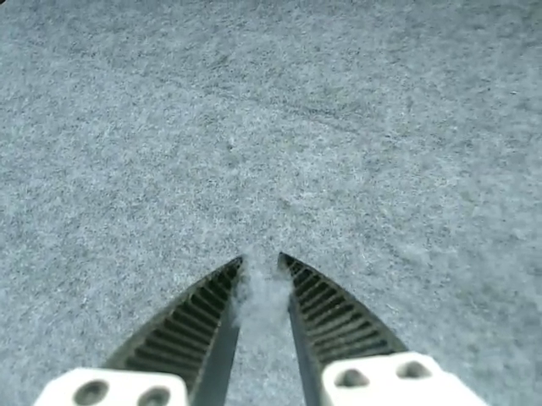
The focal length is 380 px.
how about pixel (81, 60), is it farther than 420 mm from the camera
no
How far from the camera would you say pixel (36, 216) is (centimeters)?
22.9
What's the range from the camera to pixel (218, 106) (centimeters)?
24.1
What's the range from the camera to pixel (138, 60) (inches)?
11.0
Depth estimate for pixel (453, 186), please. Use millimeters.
181
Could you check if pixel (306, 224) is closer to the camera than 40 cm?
yes
